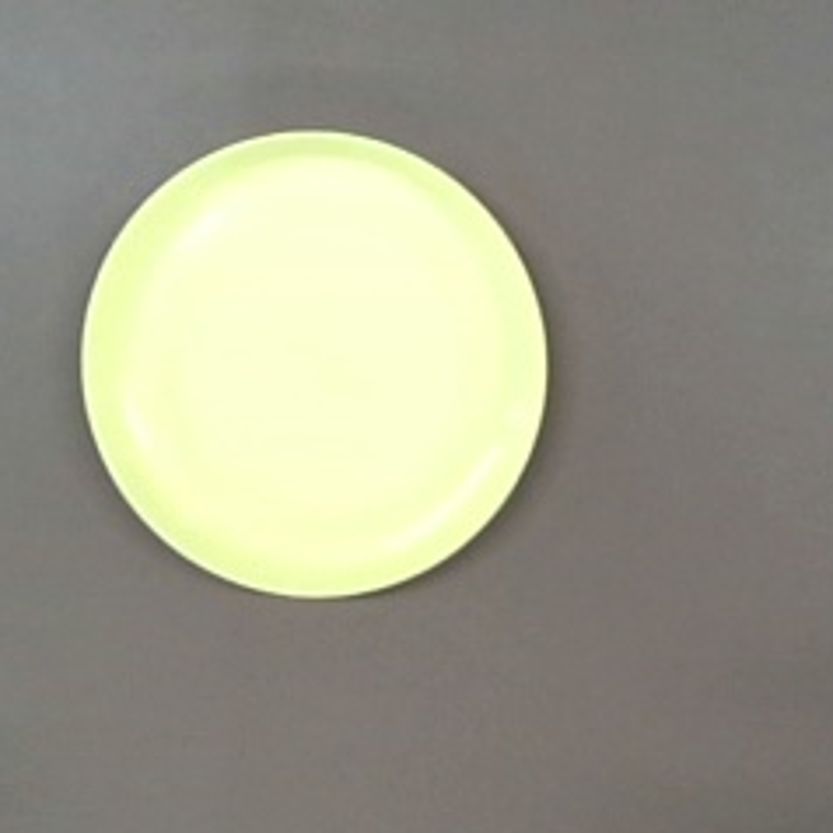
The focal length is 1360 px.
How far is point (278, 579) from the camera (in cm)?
55.4
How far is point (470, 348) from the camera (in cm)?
54.2
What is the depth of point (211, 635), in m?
0.57
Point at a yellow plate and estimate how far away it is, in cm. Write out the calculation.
Location: (313, 327)
Edges: (82, 365), (544, 365)
Size in the image = 544 - 82 = 462 px
Actual size ≈ 18.4 cm
Depth = focal length · actual size / size in the image = 1360 · 18.4 / 462 = 54.2 cm
